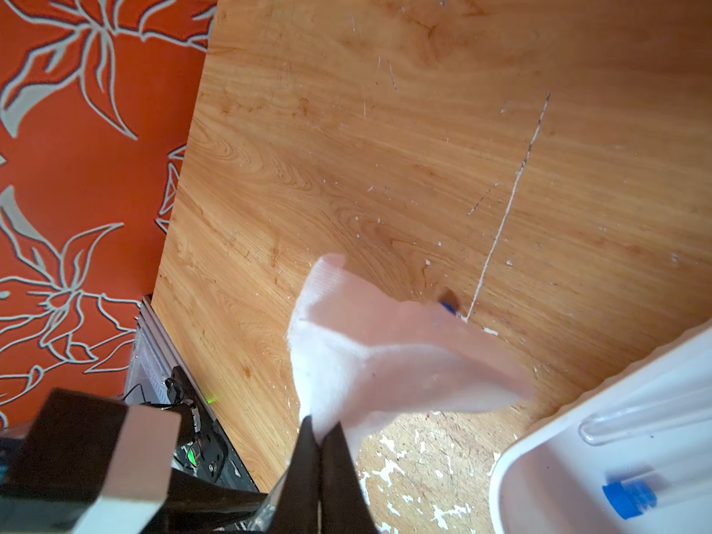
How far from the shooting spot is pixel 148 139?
53.5 centimetres

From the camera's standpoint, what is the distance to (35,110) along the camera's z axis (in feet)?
1.322

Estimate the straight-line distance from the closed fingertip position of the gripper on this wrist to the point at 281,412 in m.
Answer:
0.333

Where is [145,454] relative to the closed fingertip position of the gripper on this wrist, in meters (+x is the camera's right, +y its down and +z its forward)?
(-0.066, 0.015, 0.006)

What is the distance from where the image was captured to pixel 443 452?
27.5 centimetres

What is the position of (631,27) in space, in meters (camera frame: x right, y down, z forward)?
(0.174, -0.142, 0.210)

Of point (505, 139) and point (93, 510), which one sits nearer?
point (93, 510)

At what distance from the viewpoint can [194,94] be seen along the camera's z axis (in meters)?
0.562

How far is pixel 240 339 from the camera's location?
1.448 feet

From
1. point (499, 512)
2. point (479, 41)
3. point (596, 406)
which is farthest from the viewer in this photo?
point (479, 41)

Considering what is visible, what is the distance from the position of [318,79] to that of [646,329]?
0.363 metres

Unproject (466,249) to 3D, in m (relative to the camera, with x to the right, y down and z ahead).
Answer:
(0.091, -0.014, 0.264)

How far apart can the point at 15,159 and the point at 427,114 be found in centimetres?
61.7

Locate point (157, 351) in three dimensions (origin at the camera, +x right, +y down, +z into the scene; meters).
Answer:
(-0.433, 0.172, 0.608)

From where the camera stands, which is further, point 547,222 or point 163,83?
point 163,83

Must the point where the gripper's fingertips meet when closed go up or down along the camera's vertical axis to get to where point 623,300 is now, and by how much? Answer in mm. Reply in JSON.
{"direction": "up", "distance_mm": 29}

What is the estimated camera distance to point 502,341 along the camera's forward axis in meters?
0.250

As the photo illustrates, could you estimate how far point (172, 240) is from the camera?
0.571 meters

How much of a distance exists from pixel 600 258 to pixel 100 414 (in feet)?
0.935

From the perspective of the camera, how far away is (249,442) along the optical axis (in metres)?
0.427

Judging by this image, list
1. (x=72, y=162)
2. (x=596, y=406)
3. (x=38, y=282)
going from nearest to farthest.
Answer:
(x=596, y=406)
(x=72, y=162)
(x=38, y=282)

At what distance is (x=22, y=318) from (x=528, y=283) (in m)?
0.811

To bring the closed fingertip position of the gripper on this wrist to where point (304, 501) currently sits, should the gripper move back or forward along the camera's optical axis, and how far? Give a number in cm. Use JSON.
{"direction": "back", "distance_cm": 3.2}

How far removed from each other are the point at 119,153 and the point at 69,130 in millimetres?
77

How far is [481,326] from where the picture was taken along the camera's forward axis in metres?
0.258

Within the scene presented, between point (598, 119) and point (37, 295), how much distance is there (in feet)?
2.731

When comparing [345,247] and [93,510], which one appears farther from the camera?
[345,247]
